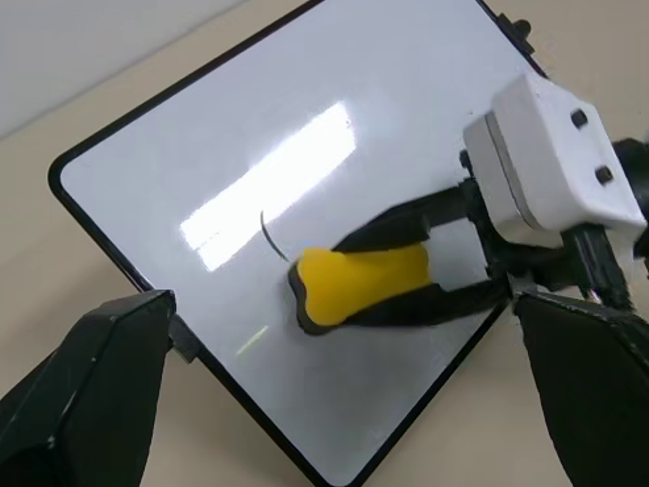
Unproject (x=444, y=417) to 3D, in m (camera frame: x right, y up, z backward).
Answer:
(0.059, -0.087, -0.255)

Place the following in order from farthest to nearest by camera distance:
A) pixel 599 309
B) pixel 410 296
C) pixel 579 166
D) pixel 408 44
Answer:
1. pixel 408 44
2. pixel 410 296
3. pixel 579 166
4. pixel 599 309

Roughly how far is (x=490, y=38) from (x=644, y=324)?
30.6 centimetres

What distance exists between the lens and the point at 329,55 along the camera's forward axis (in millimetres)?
288

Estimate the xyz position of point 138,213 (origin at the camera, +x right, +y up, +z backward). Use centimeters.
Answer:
(-8.4, 1.3, -23.1)

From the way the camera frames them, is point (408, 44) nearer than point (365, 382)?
No

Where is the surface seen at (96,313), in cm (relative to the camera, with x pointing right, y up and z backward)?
(-3.5, -1.1, -7.7)

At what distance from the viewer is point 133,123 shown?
0.241 meters

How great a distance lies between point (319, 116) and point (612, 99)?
0.270m

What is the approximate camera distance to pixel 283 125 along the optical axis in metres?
0.267

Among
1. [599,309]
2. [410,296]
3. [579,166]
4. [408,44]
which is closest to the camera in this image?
[599,309]

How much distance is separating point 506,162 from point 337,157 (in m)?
0.123

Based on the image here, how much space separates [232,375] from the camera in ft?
0.743

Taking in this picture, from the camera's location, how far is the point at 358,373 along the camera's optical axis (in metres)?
0.246

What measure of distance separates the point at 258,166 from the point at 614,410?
0.207 m

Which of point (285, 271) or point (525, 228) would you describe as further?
point (285, 271)

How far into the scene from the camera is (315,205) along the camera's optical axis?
26.1 centimetres

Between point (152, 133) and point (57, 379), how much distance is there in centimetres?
19.9

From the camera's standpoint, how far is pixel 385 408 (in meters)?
0.245

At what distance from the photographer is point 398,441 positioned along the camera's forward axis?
0.247 m

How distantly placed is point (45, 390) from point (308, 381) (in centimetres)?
18.4

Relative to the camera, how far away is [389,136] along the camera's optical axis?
288mm

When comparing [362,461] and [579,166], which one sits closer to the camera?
[579,166]
